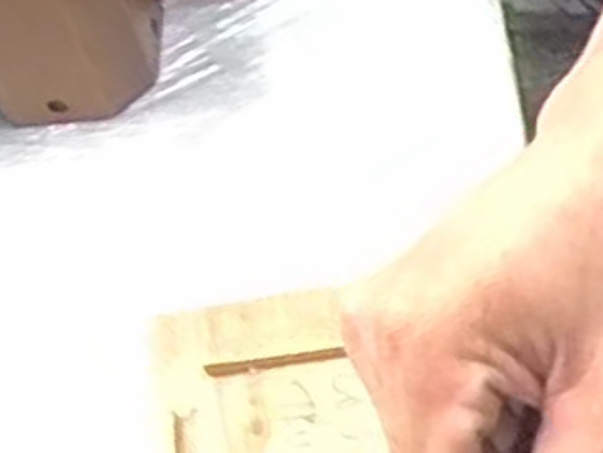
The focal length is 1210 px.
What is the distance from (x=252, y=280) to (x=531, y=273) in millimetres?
460

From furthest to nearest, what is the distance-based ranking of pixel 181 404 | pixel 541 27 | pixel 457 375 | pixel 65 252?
pixel 541 27, pixel 65 252, pixel 181 404, pixel 457 375

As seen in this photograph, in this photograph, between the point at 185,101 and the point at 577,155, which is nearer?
the point at 577,155

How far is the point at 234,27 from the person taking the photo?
27.06 inches

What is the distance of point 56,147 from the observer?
2.151 ft

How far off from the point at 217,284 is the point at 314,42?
0.148 metres

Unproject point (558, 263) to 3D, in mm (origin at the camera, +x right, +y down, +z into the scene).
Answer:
(53, 8, 249)

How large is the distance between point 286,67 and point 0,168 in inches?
6.41

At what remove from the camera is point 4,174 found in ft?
2.168

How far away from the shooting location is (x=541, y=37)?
1500 mm

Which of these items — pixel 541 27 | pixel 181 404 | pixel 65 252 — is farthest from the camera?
pixel 541 27

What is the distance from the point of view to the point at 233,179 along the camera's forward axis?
675mm

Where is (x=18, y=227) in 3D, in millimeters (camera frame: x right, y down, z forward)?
(-153, 0, 670)

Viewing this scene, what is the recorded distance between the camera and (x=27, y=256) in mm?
670

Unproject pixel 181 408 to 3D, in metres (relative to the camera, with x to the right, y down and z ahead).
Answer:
(-0.052, 0.080, 0.545)

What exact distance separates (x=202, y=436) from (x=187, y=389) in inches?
0.92

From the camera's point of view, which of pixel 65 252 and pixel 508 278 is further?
pixel 65 252

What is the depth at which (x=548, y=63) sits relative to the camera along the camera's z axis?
1479 mm

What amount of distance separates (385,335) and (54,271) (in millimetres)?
441

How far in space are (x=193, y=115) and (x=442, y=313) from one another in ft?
1.425

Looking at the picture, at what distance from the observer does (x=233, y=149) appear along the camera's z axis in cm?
66.9

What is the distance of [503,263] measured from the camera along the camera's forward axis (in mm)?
248

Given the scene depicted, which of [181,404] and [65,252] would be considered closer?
[181,404]
